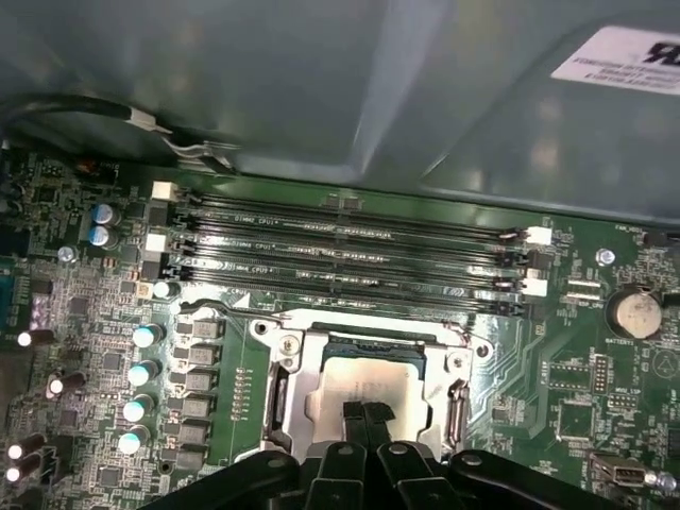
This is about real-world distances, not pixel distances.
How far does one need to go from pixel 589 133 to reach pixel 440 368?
104 millimetres

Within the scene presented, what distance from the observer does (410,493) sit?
0.087 meters

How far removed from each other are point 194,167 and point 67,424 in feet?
0.381

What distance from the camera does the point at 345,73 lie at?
3.80 inches

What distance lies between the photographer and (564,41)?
0.071 meters

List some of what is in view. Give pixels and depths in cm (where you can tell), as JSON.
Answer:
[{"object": "coin battery", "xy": [636, 312], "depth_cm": 17.9}, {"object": "silver cpu cover", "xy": [288, 395], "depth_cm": 16.8}, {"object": "thin wire locking lever", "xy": [237, 312]}, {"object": "grey case wall", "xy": [320, 85], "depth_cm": 10.3}]

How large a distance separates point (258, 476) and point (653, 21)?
0.383 ft

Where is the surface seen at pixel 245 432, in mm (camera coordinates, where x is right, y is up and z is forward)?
(-38, -71, 172)

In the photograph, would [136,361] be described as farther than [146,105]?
Yes

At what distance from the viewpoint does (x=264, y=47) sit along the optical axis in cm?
8.9

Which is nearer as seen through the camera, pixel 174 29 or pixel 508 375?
pixel 174 29

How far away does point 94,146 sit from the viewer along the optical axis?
16.1 centimetres

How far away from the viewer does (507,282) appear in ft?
0.574

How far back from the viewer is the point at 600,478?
0.181 metres

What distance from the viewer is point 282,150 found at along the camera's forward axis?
158 mm

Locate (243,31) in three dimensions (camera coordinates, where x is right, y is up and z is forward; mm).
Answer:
(-19, 46, 84)

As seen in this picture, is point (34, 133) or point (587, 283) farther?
point (587, 283)

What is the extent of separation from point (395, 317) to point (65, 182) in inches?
5.86
